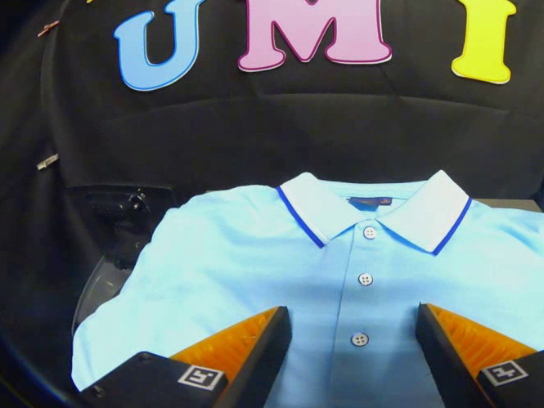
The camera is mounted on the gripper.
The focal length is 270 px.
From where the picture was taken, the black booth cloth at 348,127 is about 603 millimetres away.
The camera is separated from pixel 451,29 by 361 millimetres.
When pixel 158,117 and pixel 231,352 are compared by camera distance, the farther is pixel 158,117.
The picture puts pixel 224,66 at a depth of 582 millimetres.
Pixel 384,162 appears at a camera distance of 633 millimetres.
